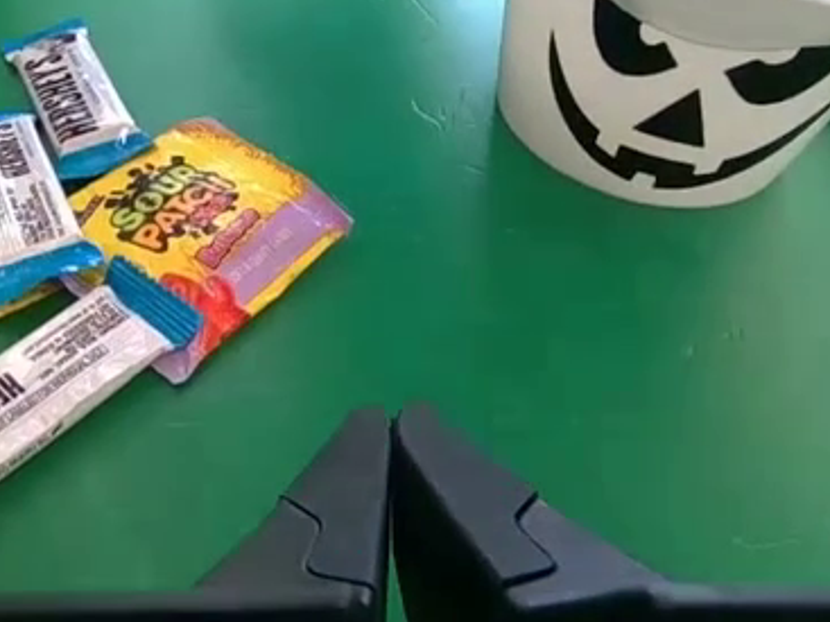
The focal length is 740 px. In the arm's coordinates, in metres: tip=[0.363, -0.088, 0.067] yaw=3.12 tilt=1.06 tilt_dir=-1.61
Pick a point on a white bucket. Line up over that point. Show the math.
White bucket: at (720, 39)
Going straight down, the gripper lands at: (362, 605)
Error right in the image ≈ 0.093 m
Error up in the image ≈ 0.125 m
Image right, in the arm's axes = (cos(yaw), sin(yaw)) = (cos(3.12), sin(3.12)) = (-1.000, 0.022)
Image up, in the arm's axes = (-sin(yaw), cos(yaw)) = (-0.022, -1.000)
Move = error right × image right + error up × image up = 0.093 × (-1.000, 0.022) + 0.125 × (-0.022, -1.000) = (-0.096, -0.123) m
Target = tip + move = (0.363, -0.088) + (-0.096, -0.123) = (0.267, -0.211) m
Distance to move = √((-0.096)² + (-0.123)²) = 0.156 m
Already lined up (within 0.02 m)? 0.156 ≥ 0.02, so no
